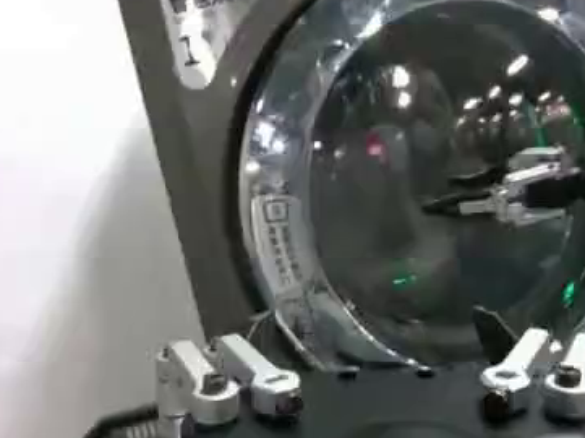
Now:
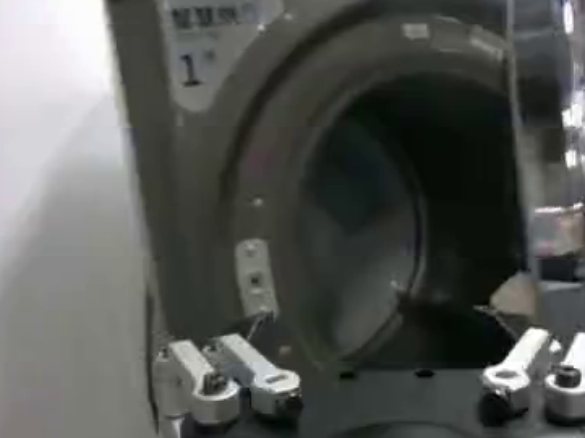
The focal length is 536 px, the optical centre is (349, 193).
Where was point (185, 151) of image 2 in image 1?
[192, 125]
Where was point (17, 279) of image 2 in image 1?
[107, 239]
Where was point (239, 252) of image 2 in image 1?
[248, 213]
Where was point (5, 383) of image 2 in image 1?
[106, 327]
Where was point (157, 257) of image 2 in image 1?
[180, 220]
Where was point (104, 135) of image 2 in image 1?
hidden
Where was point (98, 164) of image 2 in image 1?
hidden
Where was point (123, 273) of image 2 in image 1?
hidden
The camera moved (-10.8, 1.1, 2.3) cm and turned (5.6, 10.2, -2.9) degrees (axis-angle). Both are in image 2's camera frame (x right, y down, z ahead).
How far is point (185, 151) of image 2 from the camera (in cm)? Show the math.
In image 1: (192, 125)
Lens distortion: small
Corrected for the turn = (192, 125) rotated by (-5.6, -10.2, 2.9) degrees = (86, 164)
Shift in x = 86 − 185 = -99 px
Pixels from centre = 86 − 349 = -263 px
Depth = (focal length × move right − pixels from centre × move ahead) ÷ shift = (536 × (-10.8) − (-263) × 2.3) ÷ (-99) = (-5788.8 − (-604.9)) ÷ (-99) = -5183.9 ÷ (-99) = 52.4 cm
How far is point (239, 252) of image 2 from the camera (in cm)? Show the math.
In image 1: (248, 213)
Lens distortion: small
Corrected for the turn = (248, 213) rotated by (-5.6, -10.2, 2.9) degrees = (141, 260)
Shift in x = 141 − 239 = -98 px
Pixels from centre = 141 − 349 = -208 px
Depth = (focal length × move right − pixels from centre × move ahead) ÷ shift = (536 × (-10.8) − (-208) × 2.3) ÷ (-98) = (-5788.8 − (-478.4)) ÷ (-98) = -5310.4 ÷ (-98) = 54.2 cm
